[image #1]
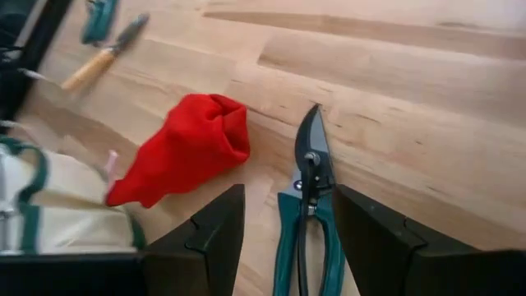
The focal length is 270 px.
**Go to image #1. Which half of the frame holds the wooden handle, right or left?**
left

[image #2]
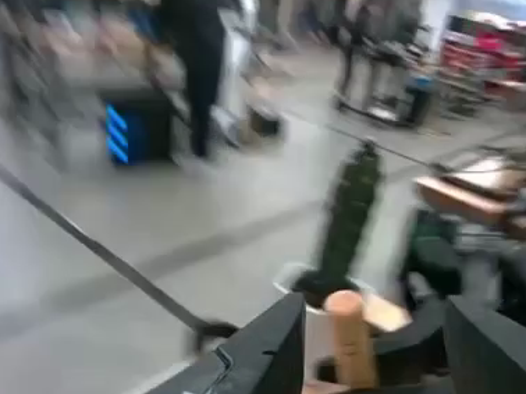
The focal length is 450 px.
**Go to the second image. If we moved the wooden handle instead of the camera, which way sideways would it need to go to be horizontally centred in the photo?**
left

